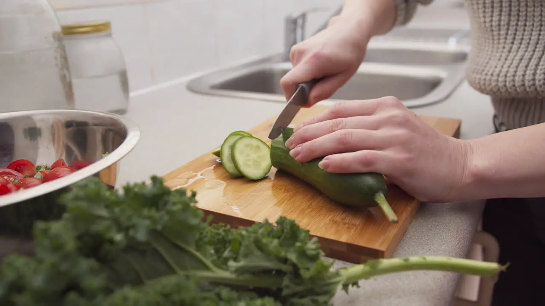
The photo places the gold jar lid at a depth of 104.9 cm.
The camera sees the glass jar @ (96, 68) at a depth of 108.4 cm.
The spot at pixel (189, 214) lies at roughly 61.4 cm from the camera.
